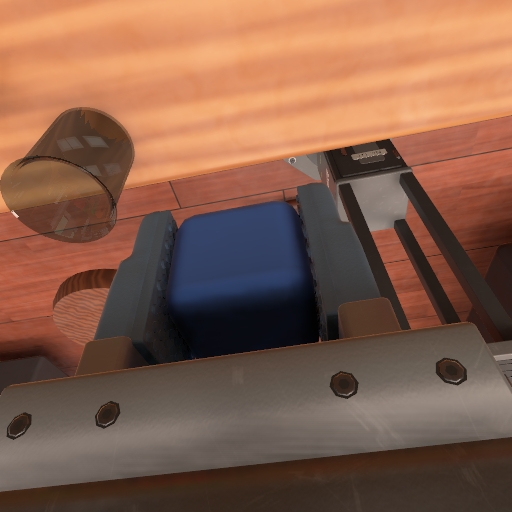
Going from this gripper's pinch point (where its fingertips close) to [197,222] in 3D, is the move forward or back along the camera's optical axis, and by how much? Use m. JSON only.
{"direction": "back", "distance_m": 0.018}

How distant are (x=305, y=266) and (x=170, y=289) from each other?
38 mm

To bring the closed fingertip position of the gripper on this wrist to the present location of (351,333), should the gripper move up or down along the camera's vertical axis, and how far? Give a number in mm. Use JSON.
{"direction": "down", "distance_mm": 23}

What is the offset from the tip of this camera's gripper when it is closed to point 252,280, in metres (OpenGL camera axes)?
(0.004, -0.013, 0.039)

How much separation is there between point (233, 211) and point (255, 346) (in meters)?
0.043

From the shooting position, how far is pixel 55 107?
0.294 meters

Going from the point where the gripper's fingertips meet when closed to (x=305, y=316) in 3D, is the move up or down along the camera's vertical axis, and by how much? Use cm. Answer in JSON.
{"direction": "down", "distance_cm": 2.4}

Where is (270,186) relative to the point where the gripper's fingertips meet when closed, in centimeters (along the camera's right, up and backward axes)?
(6.0, 25.7, -119.7)

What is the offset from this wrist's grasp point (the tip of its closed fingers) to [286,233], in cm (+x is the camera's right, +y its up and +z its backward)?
(1.4, 0.0, 2.8)

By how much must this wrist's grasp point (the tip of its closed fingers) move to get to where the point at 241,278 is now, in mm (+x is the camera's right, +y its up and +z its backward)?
(1, -13, 38)

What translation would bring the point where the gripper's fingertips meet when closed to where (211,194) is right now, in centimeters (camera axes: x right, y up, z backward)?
(-16.6, 22.9, -121.1)

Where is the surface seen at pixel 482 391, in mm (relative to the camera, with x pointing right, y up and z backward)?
(36, -21, -55)

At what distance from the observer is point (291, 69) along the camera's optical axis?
0.281m

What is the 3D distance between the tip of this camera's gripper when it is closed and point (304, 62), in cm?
21.2

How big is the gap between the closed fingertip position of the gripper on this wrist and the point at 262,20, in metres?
0.209

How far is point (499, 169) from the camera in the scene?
4.340 ft

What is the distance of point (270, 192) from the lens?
1348mm

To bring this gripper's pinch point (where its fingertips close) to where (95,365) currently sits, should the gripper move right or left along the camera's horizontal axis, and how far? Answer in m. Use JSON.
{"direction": "left", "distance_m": 0.031}

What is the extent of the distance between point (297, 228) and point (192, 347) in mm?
49

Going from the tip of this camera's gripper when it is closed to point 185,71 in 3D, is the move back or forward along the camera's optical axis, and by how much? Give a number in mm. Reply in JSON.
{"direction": "forward", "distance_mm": 148}
